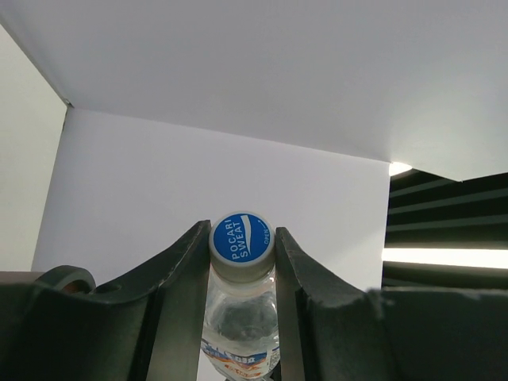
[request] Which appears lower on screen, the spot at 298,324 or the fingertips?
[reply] the spot at 298,324
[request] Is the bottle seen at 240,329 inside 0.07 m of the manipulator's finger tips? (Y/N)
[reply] Y
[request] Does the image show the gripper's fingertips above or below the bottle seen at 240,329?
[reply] above
